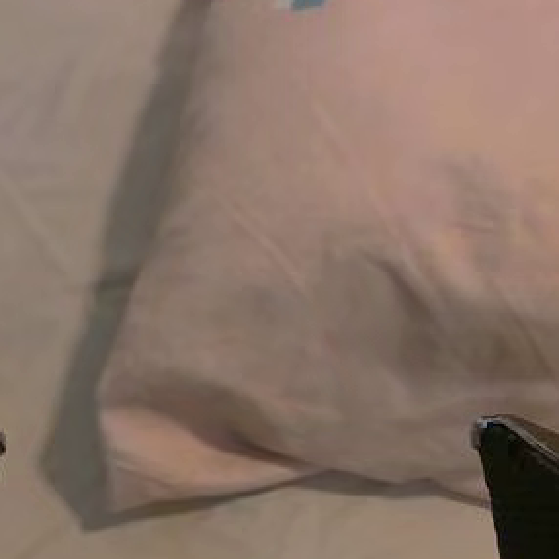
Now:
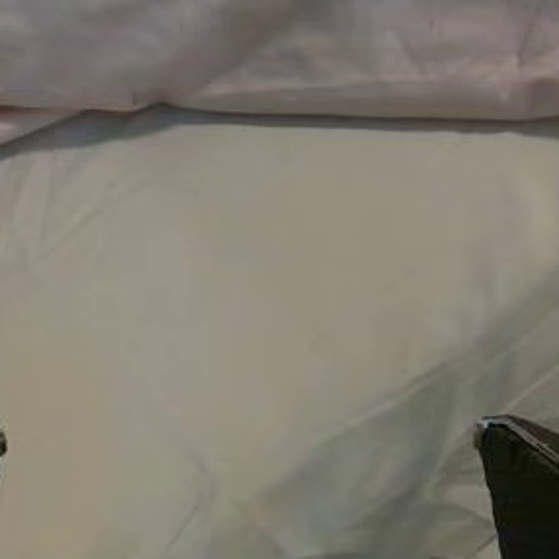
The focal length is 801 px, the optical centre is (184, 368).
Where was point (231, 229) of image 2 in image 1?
out of view
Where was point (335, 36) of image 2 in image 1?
out of view
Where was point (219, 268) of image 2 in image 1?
out of view
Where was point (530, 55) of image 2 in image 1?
out of view
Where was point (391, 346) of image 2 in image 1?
out of view
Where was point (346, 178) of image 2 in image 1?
out of view
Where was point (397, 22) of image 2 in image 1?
out of view
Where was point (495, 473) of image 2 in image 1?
on the gripper
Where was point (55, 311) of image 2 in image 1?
out of view
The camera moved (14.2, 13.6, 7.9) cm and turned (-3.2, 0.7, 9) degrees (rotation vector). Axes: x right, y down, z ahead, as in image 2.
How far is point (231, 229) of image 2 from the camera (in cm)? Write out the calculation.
Same point in image 1: out of view, so can't triangulate
Depth: about 34.1 cm
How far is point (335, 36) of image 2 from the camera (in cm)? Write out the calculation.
Same point in image 1: out of view, so can't triangulate
Depth: about 32.6 cm
